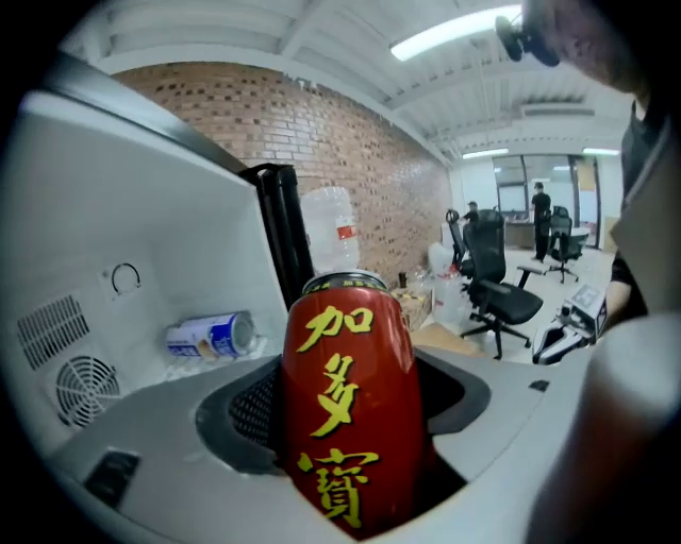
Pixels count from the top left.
Prompt: What is the distance between the spot at pixel <204, 232> and the can @ <346, 394>, measured point to point (meters)? Reply in plain English.
Response: Around 0.25 m.

Prompt: How far is the spot at pixel <459, 206> to the spot at pixel <376, 220> (meters)? Reply in plain English.
Response: Approximately 4.35 m.

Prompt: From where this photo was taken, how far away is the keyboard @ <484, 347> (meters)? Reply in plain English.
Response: I don't see the keyboard anywhere in the frame.

